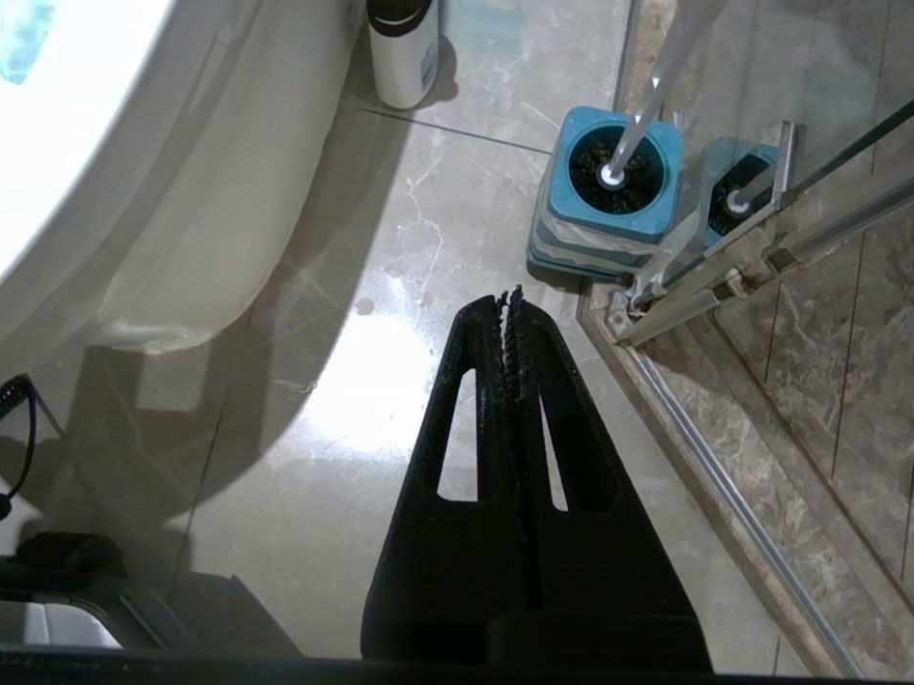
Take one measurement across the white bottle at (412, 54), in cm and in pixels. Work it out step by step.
True span ≈ 6.3 cm
Opposite edges: (372, 54), (437, 54)
Span in pixels = 437 − 372 = 65 px
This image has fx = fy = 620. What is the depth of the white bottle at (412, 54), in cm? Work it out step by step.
Distance = focal length × true span / span in pixels = 620 × 6.3 / 65 = 60.1 cm
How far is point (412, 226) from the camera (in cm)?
63.5
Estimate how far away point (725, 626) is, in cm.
56.9
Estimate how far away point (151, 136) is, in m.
0.278
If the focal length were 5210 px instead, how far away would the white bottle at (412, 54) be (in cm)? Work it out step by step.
Distance = focal length × true span / span in pixels = 5210 × 6.3 / 65 = 505.0 cm
